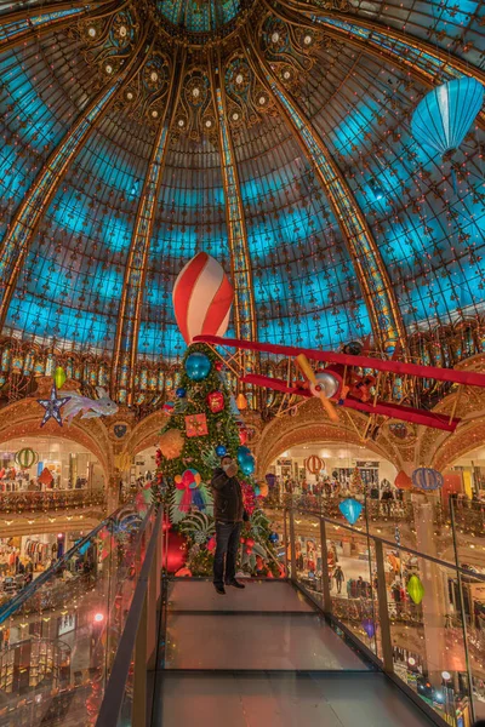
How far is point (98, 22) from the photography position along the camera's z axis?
62.2 feet

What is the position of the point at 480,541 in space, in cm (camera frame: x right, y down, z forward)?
(890, 663, 1728)

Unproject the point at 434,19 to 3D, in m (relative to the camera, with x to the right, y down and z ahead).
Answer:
(6.51, -11.65, 15.68)

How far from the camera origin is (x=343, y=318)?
25.8 m

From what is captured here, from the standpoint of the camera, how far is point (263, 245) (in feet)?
88.1

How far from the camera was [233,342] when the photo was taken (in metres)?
7.84

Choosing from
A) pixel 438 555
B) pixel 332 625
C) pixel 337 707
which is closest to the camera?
pixel 337 707

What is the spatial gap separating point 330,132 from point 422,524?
61.7ft

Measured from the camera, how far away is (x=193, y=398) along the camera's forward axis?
28.6 ft

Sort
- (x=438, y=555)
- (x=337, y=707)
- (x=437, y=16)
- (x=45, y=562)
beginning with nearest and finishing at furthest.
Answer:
(x=337, y=707), (x=437, y=16), (x=438, y=555), (x=45, y=562)

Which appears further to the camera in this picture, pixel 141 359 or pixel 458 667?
pixel 141 359

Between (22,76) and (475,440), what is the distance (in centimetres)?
2451

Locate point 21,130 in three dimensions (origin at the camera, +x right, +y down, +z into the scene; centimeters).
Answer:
(-997, -1051, 2084)

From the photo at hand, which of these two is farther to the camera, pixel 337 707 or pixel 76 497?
pixel 76 497

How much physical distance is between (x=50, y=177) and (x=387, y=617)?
24.0 meters

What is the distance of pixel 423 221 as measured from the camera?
21.4m

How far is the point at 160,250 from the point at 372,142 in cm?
1294

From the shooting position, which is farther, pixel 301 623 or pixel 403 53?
pixel 403 53

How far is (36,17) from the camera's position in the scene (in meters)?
16.8

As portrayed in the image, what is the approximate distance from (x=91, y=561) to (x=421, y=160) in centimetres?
2212

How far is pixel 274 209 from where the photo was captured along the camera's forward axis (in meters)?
26.0

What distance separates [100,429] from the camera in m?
25.0

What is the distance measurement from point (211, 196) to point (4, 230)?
36.9 feet
